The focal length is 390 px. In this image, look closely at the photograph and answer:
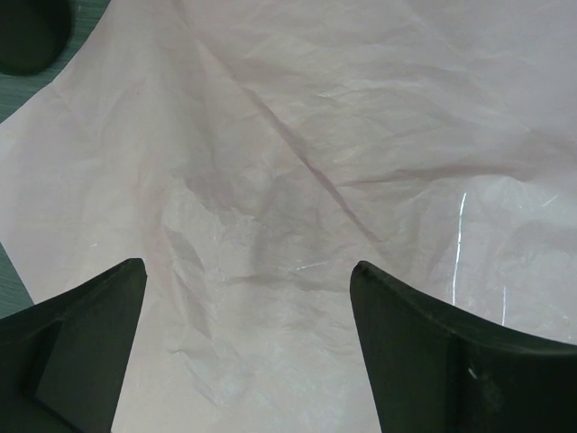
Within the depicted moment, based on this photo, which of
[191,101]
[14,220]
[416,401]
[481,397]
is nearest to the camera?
[481,397]

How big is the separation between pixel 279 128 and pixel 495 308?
206 millimetres

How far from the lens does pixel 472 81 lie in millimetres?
300

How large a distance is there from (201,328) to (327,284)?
10.9cm

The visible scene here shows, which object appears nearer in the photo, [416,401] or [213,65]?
[416,401]

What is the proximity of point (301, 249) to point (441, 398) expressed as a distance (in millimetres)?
228

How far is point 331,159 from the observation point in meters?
0.31

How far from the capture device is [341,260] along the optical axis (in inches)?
11.95

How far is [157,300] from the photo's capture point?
320 mm

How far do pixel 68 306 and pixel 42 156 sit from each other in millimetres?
320

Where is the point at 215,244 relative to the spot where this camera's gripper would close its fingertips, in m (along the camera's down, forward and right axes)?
(0.003, 0.167, -0.043)

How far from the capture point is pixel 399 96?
1.004 feet

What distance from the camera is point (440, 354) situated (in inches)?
3.21

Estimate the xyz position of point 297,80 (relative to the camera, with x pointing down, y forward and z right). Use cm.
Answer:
(-10.9, 31.7, 0.6)

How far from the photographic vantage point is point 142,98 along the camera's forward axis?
0.33 m

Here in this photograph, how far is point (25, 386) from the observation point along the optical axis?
67mm

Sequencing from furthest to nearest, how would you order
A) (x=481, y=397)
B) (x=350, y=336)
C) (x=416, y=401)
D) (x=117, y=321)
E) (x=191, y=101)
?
(x=191, y=101)
(x=350, y=336)
(x=117, y=321)
(x=416, y=401)
(x=481, y=397)

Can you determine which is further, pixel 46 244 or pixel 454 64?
pixel 46 244

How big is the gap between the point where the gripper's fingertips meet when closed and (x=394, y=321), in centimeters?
6.2

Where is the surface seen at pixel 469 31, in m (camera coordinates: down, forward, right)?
(-0.138, 0.302, 0.133)

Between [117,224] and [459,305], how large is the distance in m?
0.28

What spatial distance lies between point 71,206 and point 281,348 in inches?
8.88

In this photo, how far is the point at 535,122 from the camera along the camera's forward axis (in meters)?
0.29

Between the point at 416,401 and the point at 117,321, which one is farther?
the point at 117,321

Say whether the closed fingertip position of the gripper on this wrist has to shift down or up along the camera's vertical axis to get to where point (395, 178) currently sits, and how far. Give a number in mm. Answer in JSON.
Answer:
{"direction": "up", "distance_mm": 49}

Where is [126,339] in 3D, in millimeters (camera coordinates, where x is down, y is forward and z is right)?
(41, 124, -54)

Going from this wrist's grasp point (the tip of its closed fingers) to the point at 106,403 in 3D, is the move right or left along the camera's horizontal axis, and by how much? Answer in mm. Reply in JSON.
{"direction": "left", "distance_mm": 35}
